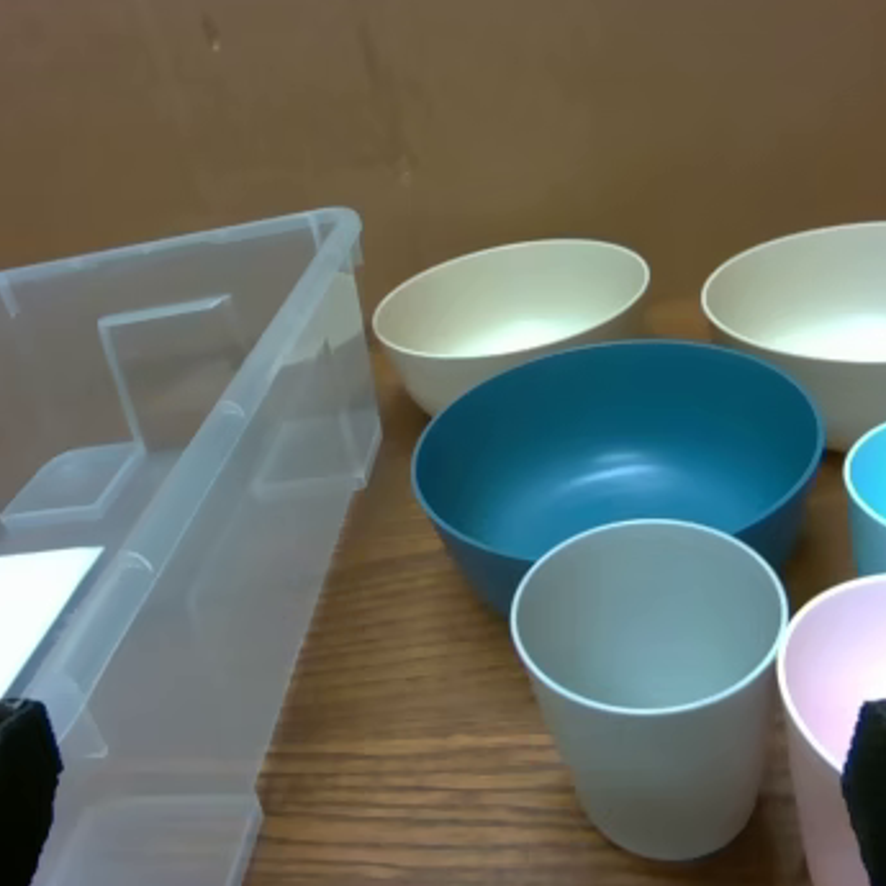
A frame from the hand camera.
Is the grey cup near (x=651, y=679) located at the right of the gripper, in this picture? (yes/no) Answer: Yes.
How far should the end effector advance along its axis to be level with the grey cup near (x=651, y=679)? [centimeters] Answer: That'd be 15.2 cm.
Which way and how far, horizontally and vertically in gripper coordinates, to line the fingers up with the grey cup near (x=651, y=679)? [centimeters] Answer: Go 7.1 cm to the right and 11.8 cm down.
